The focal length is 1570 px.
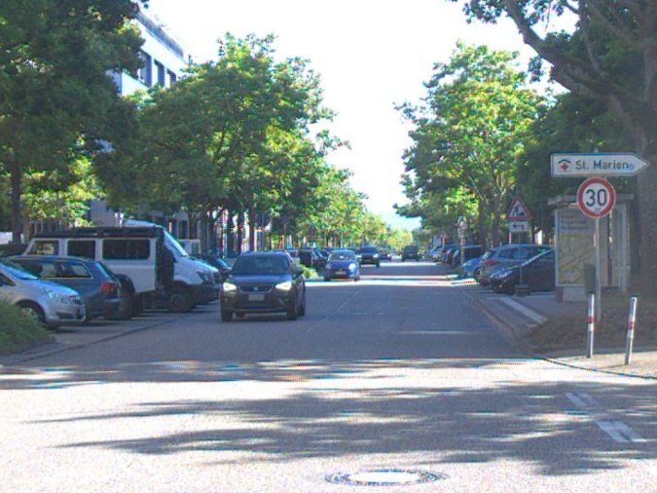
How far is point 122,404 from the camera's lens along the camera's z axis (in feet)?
52.7

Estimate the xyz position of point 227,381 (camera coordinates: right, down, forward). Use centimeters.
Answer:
(-118, 150, 1853)

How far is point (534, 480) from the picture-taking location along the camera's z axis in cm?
995

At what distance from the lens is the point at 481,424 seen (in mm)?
13381

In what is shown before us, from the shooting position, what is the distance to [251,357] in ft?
76.7

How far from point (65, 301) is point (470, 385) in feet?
50.7

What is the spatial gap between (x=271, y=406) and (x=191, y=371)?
5.22 m

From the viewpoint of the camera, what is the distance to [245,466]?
11.0m

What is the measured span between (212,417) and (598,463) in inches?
185

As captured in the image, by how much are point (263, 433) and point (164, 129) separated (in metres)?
54.7

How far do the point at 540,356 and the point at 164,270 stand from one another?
51.7ft

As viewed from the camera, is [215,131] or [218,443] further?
[215,131]

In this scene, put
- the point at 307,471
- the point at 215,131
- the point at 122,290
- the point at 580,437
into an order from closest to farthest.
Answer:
the point at 307,471 → the point at 580,437 → the point at 122,290 → the point at 215,131

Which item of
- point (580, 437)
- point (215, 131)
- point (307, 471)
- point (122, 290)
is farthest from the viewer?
point (215, 131)

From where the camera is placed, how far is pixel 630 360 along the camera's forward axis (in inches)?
799

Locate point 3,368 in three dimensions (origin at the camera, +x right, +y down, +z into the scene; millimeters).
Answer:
(-4450, 1606, 22026)

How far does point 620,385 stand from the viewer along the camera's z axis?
1730 cm

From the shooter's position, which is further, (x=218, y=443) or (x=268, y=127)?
(x=268, y=127)

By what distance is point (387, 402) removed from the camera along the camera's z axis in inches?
611

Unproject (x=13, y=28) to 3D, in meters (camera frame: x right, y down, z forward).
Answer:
(-5.19, -3.43, 26.44)

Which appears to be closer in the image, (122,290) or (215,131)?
(122,290)

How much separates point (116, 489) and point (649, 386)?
341 inches

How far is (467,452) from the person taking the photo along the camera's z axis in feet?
37.5
